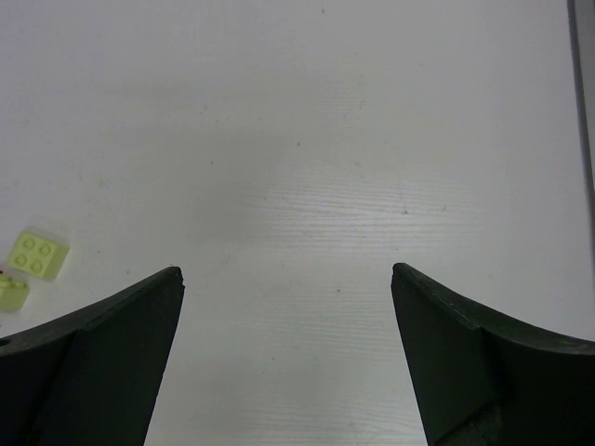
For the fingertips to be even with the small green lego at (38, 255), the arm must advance 10.9 centimeters.
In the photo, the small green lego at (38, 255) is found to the left of the gripper.
